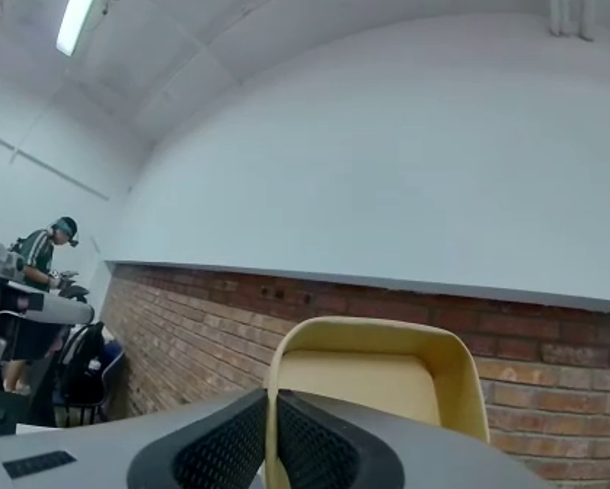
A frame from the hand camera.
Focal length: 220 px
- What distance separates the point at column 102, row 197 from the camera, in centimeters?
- 191 centimeters
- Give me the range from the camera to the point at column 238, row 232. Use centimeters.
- 85 centimeters
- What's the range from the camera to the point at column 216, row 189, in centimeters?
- 108 centimeters
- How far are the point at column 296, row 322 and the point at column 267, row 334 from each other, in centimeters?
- 13 centimeters
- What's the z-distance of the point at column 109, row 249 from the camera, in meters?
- 1.80 meters
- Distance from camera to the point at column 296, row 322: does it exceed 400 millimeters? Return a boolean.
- true
